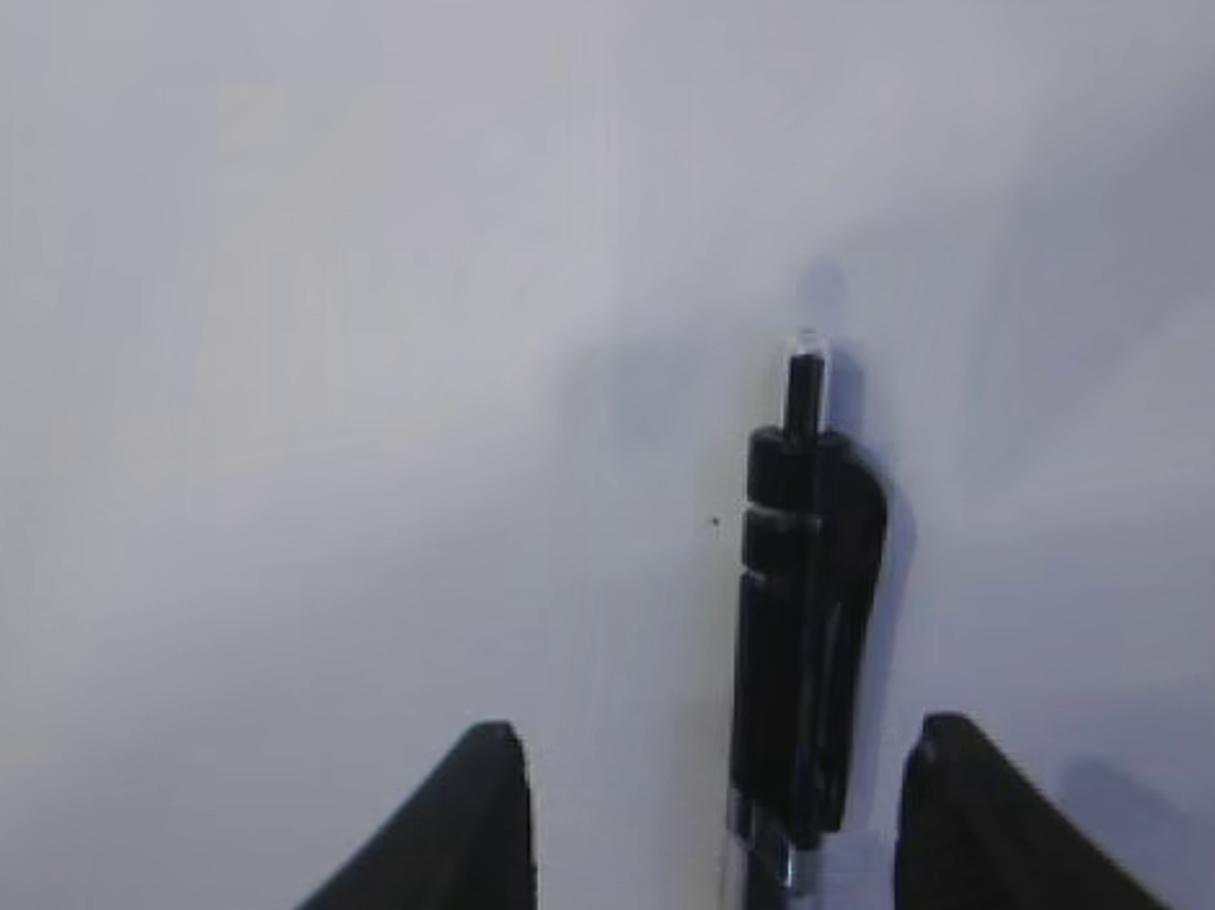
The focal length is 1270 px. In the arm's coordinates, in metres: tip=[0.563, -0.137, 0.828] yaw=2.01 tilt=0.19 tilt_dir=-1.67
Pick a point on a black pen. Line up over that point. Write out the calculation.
Black pen: at (794, 696)
Spot straight below the gripper: (737, 641)
Offset right in the picture ≈ 0.007 m
Offset up in the picture ≈ -0.007 m
Picture right, in the arm's axes = (cos(yaw), sin(yaw)) = (cos(2.01), sin(2.01)) = (-0.425, 0.905)
Picture up, in the arm's axes = (-sin(yaw), cos(yaw)) = (-0.905, -0.425)
Move = offset right * picture right + offset up * picture up = 0.007 * (-0.425, 0.905) + (-0.007) * (-0.905, -0.425) = (0.003, 0.009) m
Goal = tip + move = (0.563, -0.137) + (0.003, 0.009) = (0.566, -0.128) m
Distance to move = sqrt(0.003^2 + 0.009^2) = 0.009 m
Lined up before moving (within 0.02 m)? 0.009 < 0.02, so yes
